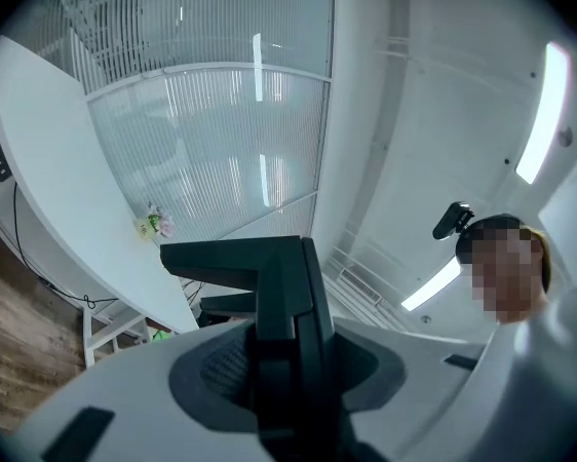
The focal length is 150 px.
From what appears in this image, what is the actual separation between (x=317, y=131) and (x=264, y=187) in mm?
696

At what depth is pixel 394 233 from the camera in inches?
83.40

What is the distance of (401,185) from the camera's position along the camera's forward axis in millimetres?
1780

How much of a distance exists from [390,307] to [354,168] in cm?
250.0

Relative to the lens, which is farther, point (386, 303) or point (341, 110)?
point (386, 303)

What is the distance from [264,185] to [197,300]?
1141 millimetres

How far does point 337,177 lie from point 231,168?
1287mm

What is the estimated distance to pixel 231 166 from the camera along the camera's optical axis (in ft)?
3.016

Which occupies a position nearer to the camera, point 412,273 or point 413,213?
point 413,213

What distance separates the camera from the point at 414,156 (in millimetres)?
1515

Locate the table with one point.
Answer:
(58,184)

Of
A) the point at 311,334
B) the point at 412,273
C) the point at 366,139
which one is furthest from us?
the point at 412,273

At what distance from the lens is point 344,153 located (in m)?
1.621

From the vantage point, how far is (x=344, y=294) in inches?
103.95

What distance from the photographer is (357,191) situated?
2430mm

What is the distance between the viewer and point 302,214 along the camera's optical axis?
1.725 m

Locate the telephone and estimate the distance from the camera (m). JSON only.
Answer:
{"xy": [289, 307], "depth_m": 0.091}

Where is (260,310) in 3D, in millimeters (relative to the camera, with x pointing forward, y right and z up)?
(91, -18, -51)

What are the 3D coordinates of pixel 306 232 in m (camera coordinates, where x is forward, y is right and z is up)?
(2.023, 0.236, -0.019)
